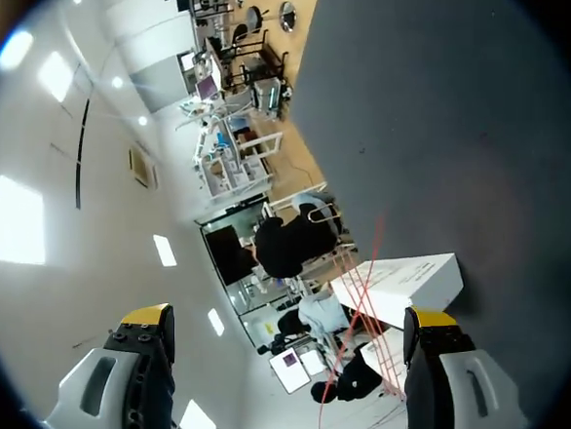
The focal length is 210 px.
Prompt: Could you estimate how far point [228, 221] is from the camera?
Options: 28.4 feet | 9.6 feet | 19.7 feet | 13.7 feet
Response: 19.7 feet

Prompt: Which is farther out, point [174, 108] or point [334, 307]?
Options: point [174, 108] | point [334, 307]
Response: point [174, 108]

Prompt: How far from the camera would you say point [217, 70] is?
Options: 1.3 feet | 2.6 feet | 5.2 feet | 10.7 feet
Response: 5.2 feet

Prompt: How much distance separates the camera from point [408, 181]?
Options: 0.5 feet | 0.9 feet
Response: 0.9 feet

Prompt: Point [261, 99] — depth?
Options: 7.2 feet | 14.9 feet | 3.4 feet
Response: 7.2 feet

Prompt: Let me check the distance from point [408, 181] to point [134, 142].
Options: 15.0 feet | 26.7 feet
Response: 15.0 feet

